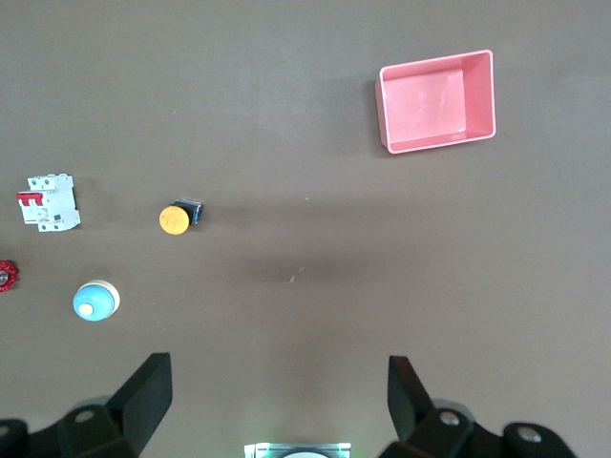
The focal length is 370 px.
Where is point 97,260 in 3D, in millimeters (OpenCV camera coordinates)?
(-334, 47, 583)

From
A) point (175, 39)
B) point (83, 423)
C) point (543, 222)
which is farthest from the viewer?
point (543, 222)

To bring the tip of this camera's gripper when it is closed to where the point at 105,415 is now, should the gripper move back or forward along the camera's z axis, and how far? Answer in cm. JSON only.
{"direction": "back", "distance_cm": 5.7}

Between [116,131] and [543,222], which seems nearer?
[116,131]

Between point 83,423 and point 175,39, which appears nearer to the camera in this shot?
point 83,423

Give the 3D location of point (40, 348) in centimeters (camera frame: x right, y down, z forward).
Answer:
(-45.2, 20.0, 61.9)

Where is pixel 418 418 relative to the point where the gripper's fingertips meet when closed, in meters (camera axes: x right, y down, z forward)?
(0.045, -0.002, -0.051)

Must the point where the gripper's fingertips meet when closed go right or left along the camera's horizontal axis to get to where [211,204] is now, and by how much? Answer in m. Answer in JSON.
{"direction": "left", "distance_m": 0.137}

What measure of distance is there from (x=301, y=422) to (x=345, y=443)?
0.095 metres

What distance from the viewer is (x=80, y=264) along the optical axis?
1.919 feet

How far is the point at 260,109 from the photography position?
53.4cm

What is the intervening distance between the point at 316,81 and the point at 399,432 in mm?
489

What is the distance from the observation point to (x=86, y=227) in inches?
22.45

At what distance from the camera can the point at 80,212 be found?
0.564 metres

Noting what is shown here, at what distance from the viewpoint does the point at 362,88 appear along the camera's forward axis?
53.1cm

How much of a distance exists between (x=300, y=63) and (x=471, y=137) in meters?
0.261

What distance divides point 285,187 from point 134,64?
0.274 meters

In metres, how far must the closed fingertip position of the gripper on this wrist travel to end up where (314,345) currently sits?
0.487

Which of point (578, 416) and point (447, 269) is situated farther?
point (578, 416)

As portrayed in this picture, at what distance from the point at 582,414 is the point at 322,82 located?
75.6 cm

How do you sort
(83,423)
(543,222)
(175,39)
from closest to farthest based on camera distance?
(83,423), (175,39), (543,222)

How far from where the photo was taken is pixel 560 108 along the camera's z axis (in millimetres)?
546

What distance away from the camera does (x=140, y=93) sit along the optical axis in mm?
524

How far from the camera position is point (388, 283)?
1.990ft

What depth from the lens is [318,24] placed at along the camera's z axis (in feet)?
1.668

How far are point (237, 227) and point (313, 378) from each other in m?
0.298

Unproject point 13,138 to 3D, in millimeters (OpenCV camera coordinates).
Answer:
(-429, -134, 534)
